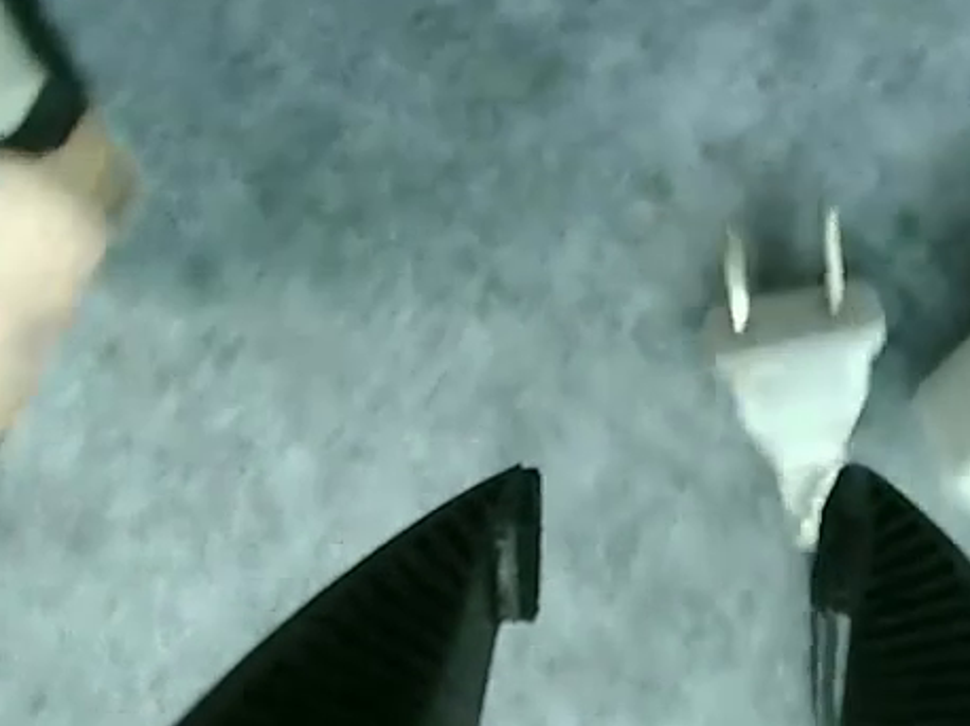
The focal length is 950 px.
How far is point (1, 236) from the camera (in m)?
0.139
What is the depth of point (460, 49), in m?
0.127
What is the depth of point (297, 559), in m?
0.162
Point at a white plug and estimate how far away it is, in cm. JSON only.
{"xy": [791, 356], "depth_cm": 14.1}
